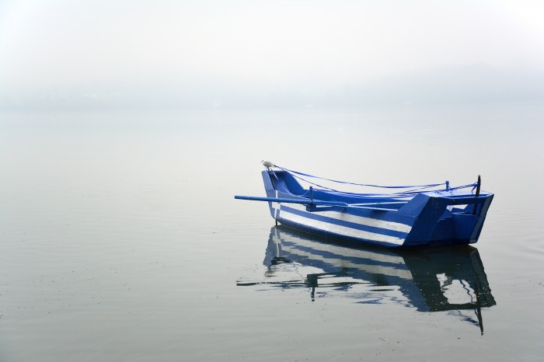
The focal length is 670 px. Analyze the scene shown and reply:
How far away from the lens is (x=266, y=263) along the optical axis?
495 inches

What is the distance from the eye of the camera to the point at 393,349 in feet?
26.8

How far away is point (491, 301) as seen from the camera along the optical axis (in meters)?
10.0

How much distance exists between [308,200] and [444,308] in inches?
196

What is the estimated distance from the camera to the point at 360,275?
37.9 ft

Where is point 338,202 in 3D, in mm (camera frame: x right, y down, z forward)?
(1405, 452, 14125)

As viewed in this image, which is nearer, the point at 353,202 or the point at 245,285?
the point at 245,285

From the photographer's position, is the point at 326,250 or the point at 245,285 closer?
the point at 245,285

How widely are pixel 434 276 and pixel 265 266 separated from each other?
3043 mm

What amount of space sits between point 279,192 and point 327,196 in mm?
1124

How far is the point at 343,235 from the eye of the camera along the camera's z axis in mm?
13844

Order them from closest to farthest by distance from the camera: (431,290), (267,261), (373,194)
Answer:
(431,290), (267,261), (373,194)

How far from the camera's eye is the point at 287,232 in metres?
15.3

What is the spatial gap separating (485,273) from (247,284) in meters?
4.14

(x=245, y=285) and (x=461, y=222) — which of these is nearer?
(x=245, y=285)

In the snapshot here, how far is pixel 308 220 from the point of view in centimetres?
1474

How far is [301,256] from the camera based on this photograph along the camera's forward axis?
43.1 ft

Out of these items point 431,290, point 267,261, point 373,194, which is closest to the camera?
point 431,290

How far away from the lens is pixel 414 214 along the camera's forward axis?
40.6 ft

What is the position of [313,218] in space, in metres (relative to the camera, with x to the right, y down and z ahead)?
(0.91, 0.82, 14.58)

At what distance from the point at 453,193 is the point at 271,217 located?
17.0ft

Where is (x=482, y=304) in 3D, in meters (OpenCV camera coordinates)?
(3.11, 1.83, 9.85)

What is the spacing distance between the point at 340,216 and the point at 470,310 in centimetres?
465
